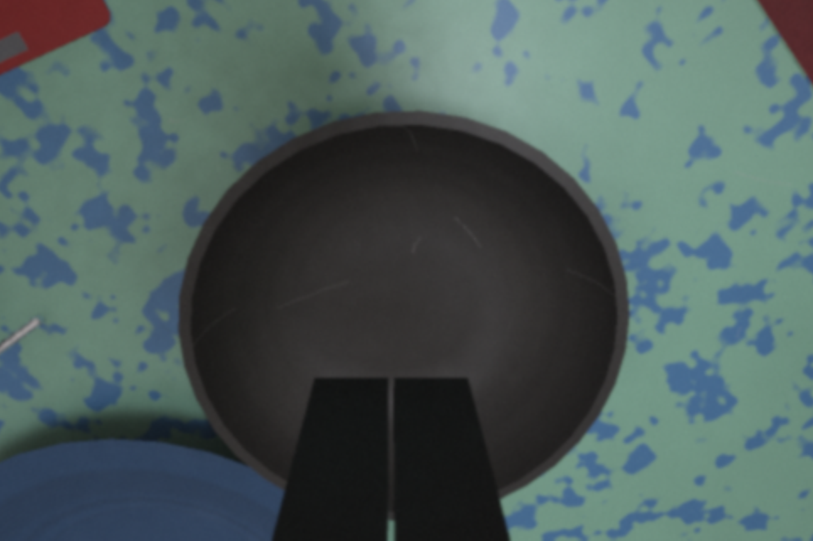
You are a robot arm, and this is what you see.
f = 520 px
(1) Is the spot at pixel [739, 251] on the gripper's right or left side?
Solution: right
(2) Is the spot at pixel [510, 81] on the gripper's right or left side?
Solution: right
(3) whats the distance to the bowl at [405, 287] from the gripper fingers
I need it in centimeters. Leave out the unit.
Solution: 5.9
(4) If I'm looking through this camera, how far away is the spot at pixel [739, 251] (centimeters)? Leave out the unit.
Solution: 15.5
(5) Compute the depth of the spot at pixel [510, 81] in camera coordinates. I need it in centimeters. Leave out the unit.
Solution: 14.0
